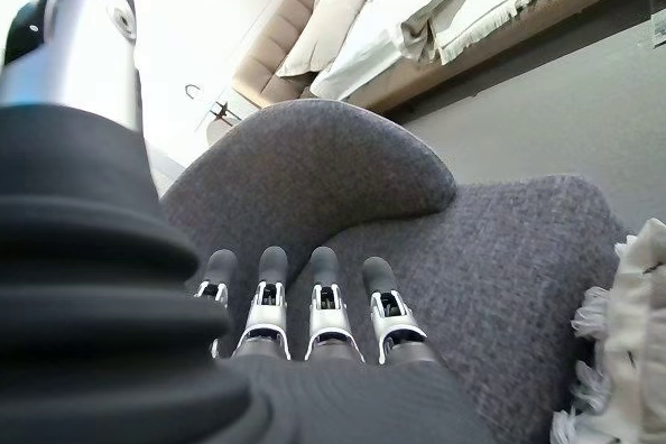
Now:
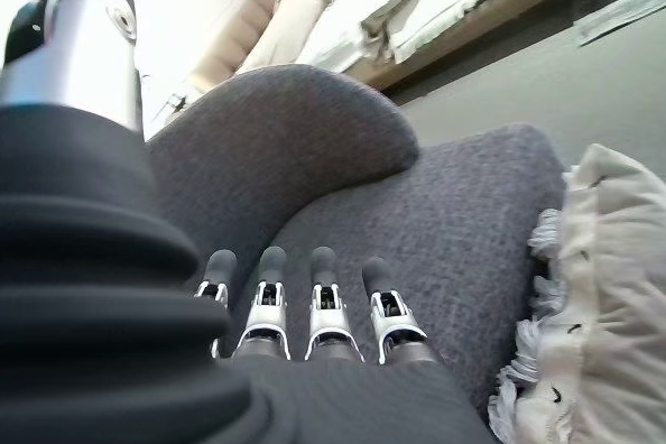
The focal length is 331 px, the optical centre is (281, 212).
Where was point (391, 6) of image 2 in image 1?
[435, 4]
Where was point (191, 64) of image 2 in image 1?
[231, 70]
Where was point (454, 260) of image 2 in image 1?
[486, 339]
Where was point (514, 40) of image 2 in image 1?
[579, 35]
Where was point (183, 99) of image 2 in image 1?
[224, 106]
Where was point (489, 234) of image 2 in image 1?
[525, 314]
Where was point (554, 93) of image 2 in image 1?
[624, 102]
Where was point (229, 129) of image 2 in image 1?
[259, 161]
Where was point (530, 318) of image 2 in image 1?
[568, 410]
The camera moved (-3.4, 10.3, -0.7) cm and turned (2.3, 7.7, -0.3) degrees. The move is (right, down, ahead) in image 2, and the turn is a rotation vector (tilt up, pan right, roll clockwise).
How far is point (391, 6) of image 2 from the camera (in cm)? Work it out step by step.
In image 1: (435, 4)
Lens distortion: small
With the camera's turn undone = (435, 4) rotated by (-2.3, -7.7, 0.3) degrees = (382, 32)
Parallax in y = 32 − 6 = 26 px
Pixels from centre = 32 − 212 = -180 px
Depth = (focal length × move down − pixels from centre × move ahead) / parallax = (331 × 10.3 − (-180) × (-0.7)) / 26 = (3409.3 − 126) / 26 = 3283.3 / 26 = 126.3 cm
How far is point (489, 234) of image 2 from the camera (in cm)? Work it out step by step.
In image 1: (525, 314)
Lens distortion: small
With the camera's turn undone = (525, 314) rotated by (-2.3, -7.7, 0.3) degrees = (464, 321)
Parallax in y = 321 − 234 = 87 px
Pixels from centre = 321 − 212 = 109 px
Depth = (focal length × move down − pixels from centre × move ahead) / parallax = (331 × 10.3 − 109 × (-0.7)) / 87 = (3409.3 − (-76.3)) / 87 = 3485.6 / 87 = 40.1 cm
